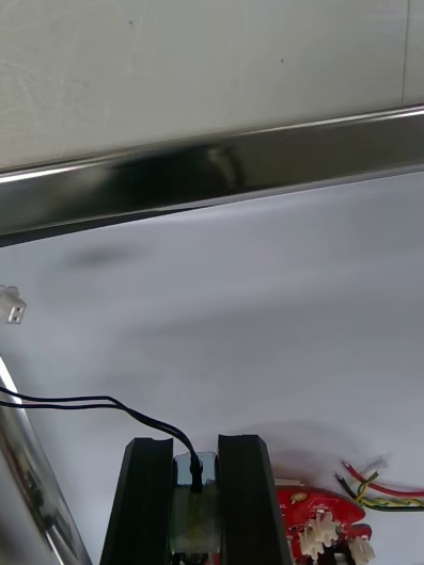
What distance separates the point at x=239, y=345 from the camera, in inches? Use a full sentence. The image puts the point at x=239, y=345 at a depth of 5.4 inches.
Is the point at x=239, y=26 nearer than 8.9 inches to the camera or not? Yes.
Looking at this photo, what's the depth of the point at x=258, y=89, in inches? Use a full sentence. The image puts the point at x=258, y=89 at a depth of 4.0 inches.
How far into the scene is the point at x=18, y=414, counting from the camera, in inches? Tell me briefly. The camera depth at the point at x=18, y=414 is 5.3 inches.
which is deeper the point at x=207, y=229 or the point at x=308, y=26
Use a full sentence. Depth comparison of the point at x=207, y=229 and the point at x=308, y=26: the farther is the point at x=207, y=229.
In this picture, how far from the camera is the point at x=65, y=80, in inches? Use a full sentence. The camera sees the point at x=65, y=80 at a depth of 3.7 inches.
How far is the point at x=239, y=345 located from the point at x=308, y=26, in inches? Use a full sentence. Taking depth into account, the point at x=239, y=345 and the point at x=308, y=26 are 3.6 inches apart.
